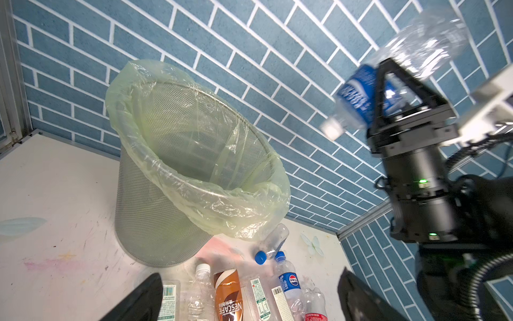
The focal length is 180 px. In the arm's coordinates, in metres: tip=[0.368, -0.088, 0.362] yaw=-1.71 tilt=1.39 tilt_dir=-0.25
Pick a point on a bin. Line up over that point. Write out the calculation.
Bin: pixel (144, 211)
Going straight down, the gripper lands: below the picture
Offset right in the picture ≈ -0.071 m
Offset up in the picture ≈ 0.141 m
Picture right, in the arm's axes = (cos(yaw), sin(yaw)) = (cos(-1.71), sin(-1.71)) = (-0.139, -0.990)
Picture up, in the arm's axes = (-sin(yaw), cos(yaw)) = (0.990, -0.139)
Move = offset right × picture right + offset up × picture up = -0.071 × (-0.139, -0.990) + 0.141 × (0.990, -0.139) = (0.149, 0.051) m
New position = tip + move = (0.368, -0.088) + (0.149, 0.051) = (0.517, -0.037) m
Distance to move = √(0.149² + 0.051²) = 0.157 m
Already lined up (within 0.02 m)? 0.157 ≥ 0.02, so no
